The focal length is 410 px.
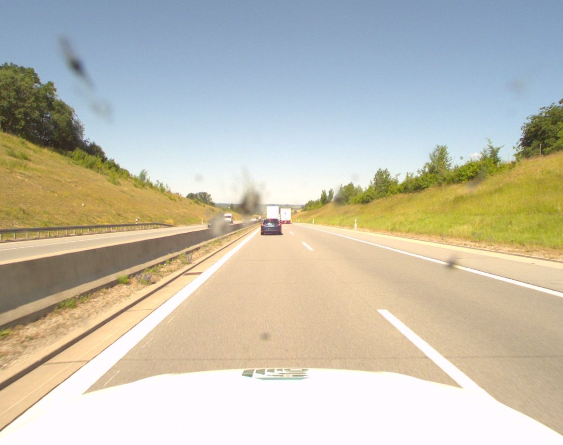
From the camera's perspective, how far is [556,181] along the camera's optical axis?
80.6ft

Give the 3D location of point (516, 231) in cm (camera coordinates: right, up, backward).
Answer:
(1139, -41, -2009)

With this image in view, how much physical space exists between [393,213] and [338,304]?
136 feet

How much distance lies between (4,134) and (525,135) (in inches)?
3477

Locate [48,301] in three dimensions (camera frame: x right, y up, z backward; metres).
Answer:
(-3.60, -1.19, -6.18)

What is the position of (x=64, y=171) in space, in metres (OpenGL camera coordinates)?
(-37.71, 8.67, -69.15)

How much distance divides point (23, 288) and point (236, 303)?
3.27 metres

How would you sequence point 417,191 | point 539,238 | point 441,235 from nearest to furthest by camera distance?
point 539,238 → point 441,235 → point 417,191

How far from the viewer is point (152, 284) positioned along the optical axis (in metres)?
9.32

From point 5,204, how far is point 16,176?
15742 millimetres

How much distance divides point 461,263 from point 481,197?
66.0 ft

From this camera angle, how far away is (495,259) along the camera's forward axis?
1410 centimetres

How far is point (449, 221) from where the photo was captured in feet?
93.8

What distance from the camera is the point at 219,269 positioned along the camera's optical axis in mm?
11941

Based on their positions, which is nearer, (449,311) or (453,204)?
(449,311)

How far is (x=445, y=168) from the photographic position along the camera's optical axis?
4799 cm

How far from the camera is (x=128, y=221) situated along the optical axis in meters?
54.2

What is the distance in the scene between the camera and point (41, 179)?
5194 cm

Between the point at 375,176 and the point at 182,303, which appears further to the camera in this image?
the point at 375,176

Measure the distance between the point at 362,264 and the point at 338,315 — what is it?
6670 mm

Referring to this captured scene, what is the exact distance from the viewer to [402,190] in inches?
2392

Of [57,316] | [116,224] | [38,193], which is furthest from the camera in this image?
[116,224]
